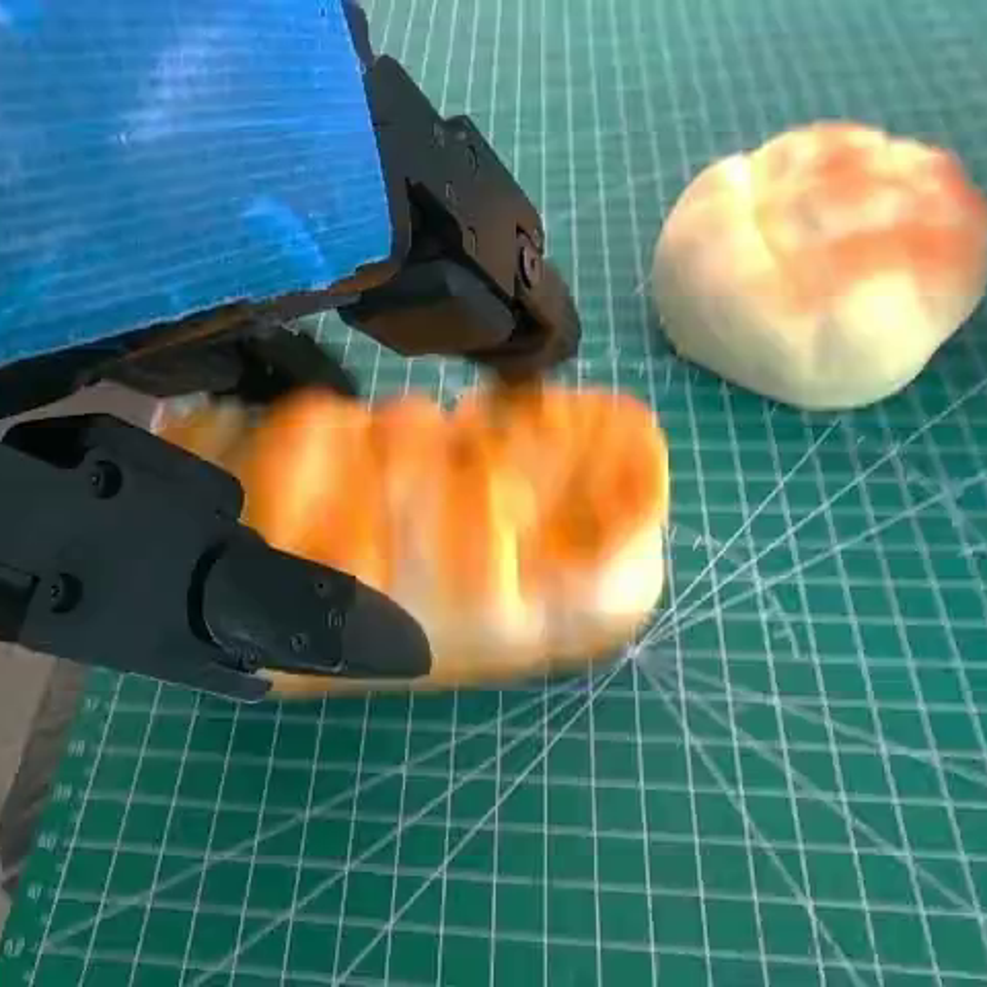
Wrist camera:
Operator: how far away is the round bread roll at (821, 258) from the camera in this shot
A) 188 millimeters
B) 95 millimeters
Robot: A
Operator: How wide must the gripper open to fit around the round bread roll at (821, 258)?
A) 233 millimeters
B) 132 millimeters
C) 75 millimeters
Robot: C
